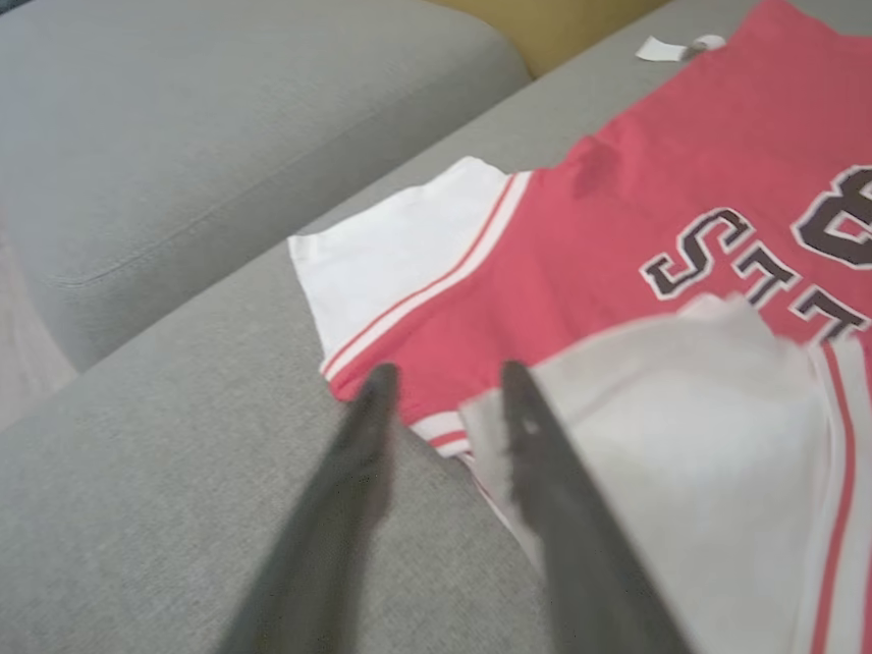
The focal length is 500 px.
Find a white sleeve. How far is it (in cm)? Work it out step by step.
Pixel: (364, 264)
Opposite edges: (307, 299), (488, 216)
Apparent size = √((488 - 307)² + (299 - 216)²) = 199 px
True size ≈ 10.9 cm
Depth = focal length · true size / apparent size = 500 · 10.9 / 199 = 27.4 cm
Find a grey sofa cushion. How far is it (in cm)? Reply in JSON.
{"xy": [61, 564], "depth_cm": 20.0}
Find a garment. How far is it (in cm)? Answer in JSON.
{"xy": [843, 177], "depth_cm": 23.9}
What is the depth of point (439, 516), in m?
0.181
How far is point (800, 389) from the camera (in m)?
0.167
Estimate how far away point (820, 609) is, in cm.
13.5
